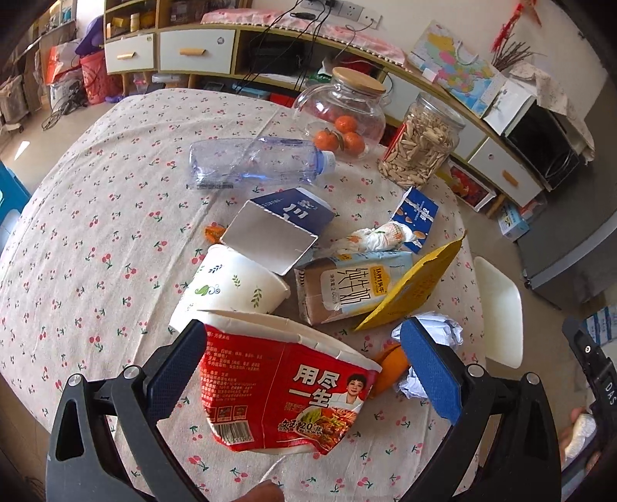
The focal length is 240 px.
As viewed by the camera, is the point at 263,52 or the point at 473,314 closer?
the point at 473,314

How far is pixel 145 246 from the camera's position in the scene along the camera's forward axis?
211 millimetres

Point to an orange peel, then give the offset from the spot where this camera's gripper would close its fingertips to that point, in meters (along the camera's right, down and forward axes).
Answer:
[390, 371], offset (0.080, 0.071, 0.060)

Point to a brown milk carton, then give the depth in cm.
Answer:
(351, 286), 20.6 cm

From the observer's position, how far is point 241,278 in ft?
0.568

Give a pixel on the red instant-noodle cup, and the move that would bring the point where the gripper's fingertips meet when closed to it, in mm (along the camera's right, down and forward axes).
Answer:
(285, 390), offset (-12, 59, 16)

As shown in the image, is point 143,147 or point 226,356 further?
point 143,147

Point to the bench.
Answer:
(96, 239)

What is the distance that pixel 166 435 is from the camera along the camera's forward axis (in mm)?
135

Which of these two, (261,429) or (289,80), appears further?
(289,80)

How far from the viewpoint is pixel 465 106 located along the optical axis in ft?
2.296

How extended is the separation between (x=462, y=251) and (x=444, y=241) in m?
0.053

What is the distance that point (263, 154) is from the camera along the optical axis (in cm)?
25.3

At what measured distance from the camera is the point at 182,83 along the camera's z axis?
0.761 meters

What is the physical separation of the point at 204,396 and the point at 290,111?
1.474ft

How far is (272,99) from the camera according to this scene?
83.1 centimetres

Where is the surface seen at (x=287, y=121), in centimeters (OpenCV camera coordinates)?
(-2.8, -23.7, 37.2)

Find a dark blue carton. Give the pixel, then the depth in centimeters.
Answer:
[285,224], 16.2 centimeters

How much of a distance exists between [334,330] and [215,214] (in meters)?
0.177

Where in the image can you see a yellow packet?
(417, 286)

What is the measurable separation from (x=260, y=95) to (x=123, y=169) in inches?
31.27

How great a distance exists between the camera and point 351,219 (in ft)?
0.981

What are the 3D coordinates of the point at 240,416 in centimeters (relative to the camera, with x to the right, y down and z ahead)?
(-4.1, 10.3, 12.3)
